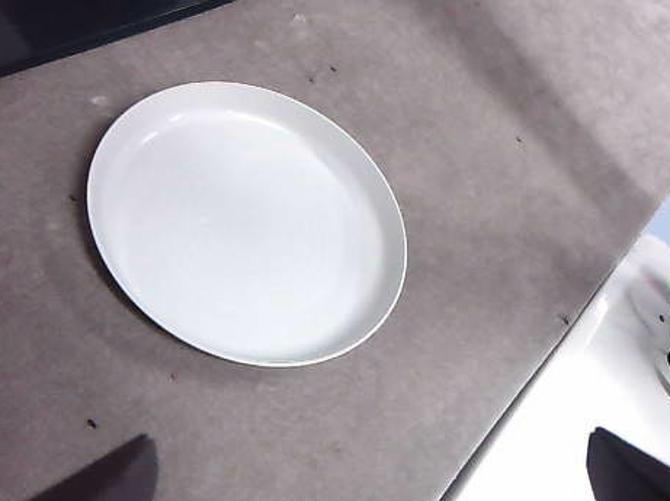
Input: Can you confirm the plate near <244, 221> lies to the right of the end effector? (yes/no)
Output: no
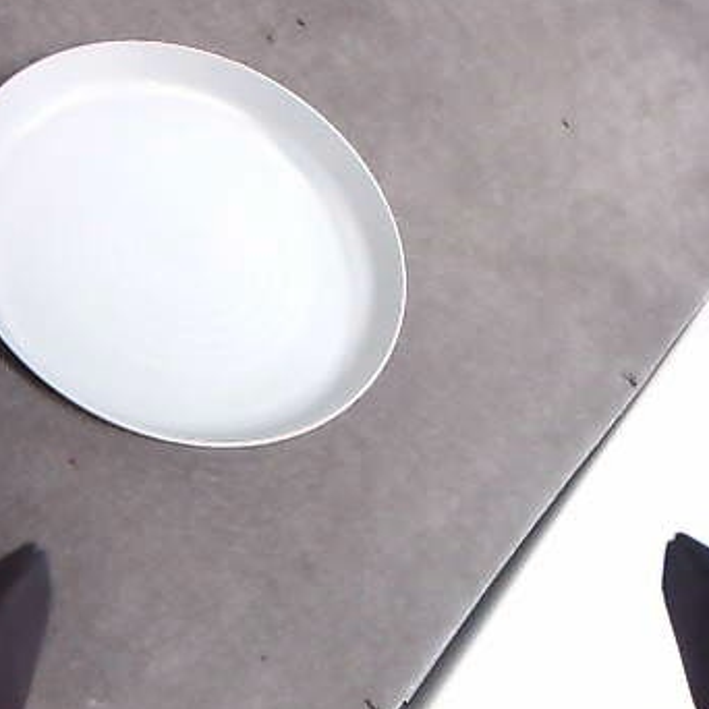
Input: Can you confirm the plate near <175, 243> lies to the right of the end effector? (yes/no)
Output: no
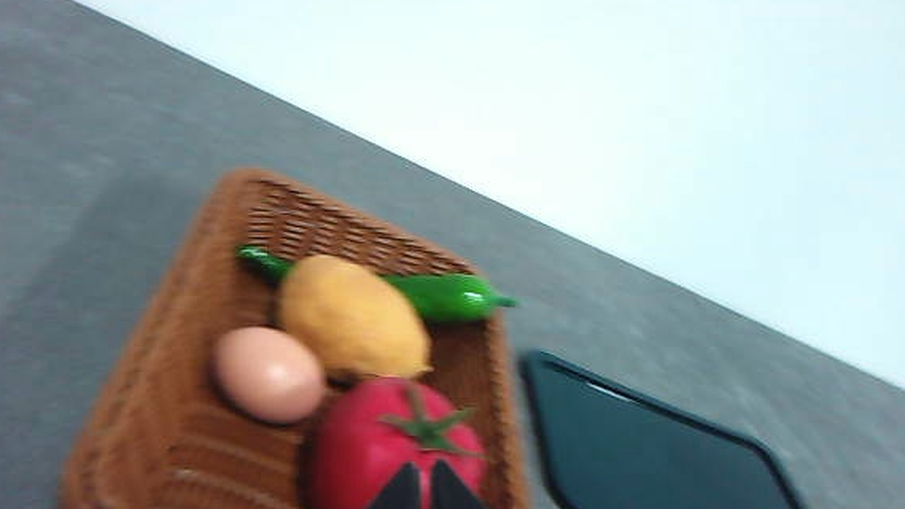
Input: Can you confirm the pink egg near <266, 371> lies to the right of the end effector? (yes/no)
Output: no
